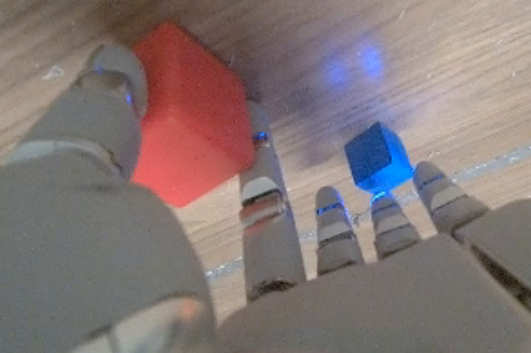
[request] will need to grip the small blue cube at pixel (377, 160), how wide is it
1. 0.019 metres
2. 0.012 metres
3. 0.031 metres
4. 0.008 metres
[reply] 3
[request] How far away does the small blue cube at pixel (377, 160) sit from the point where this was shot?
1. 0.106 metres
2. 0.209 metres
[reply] 2
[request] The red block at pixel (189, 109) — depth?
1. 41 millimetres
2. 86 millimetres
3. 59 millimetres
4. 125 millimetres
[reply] 4
